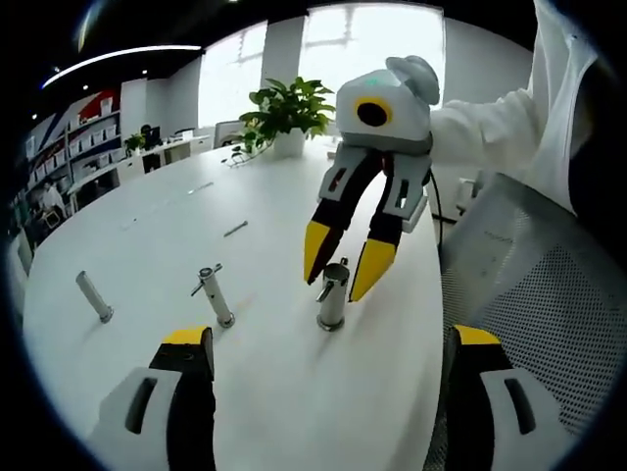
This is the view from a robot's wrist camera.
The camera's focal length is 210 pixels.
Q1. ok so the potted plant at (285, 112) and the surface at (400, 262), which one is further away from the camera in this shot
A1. The potted plant at (285, 112)

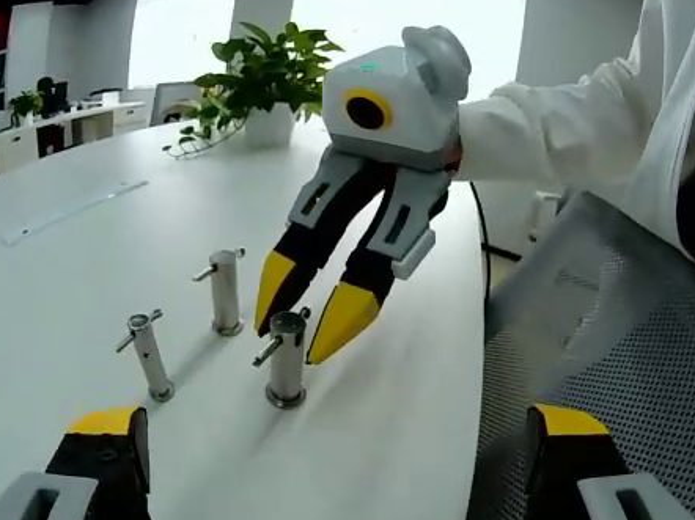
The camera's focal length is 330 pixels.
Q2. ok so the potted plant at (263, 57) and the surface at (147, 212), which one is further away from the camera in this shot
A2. The potted plant at (263, 57)

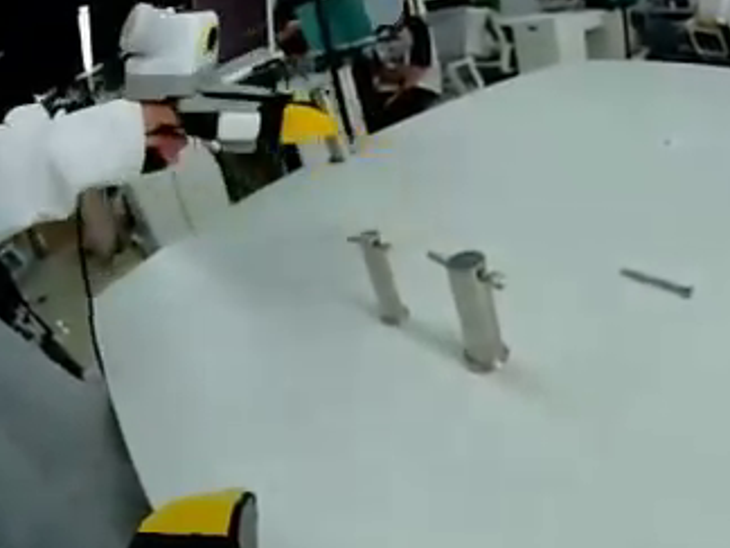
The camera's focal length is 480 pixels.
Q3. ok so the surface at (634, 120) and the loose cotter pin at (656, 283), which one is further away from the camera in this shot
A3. The surface at (634, 120)

